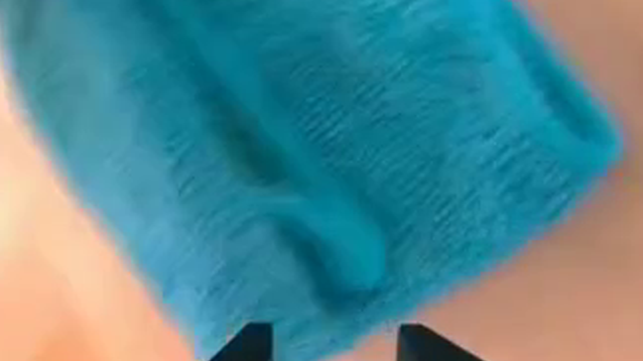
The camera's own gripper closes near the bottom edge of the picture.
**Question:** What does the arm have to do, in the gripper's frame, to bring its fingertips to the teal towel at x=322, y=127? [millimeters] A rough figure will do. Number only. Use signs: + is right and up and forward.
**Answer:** [-3, 31, 43]

